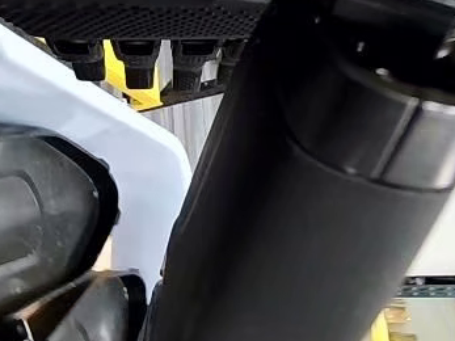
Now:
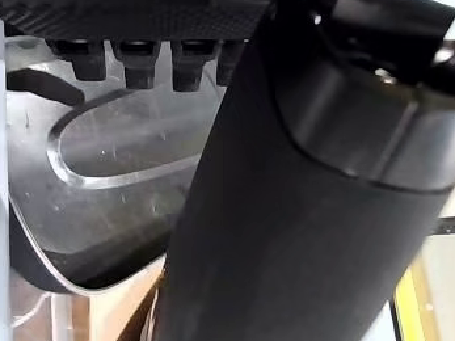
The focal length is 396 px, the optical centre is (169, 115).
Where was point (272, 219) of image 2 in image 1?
on the gripper
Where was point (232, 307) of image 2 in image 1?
on the gripper
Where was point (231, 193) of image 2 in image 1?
on the gripper
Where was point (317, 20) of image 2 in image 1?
on the gripper
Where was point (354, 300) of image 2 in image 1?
on the gripper
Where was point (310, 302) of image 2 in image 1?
on the gripper
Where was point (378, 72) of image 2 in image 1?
on the gripper
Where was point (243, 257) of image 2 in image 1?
on the gripper
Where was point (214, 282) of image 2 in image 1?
on the gripper
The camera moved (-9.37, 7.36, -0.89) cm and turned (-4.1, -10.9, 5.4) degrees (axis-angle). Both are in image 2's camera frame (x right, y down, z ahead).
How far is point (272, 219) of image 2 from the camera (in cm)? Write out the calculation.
In image 1: it moves with the camera, so can't triangulate
Depth by eye ≈ 6.0 cm
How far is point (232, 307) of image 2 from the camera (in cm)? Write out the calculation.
In image 1: it moves with the camera, so can't triangulate
Depth by eye ≈ 7.0 cm
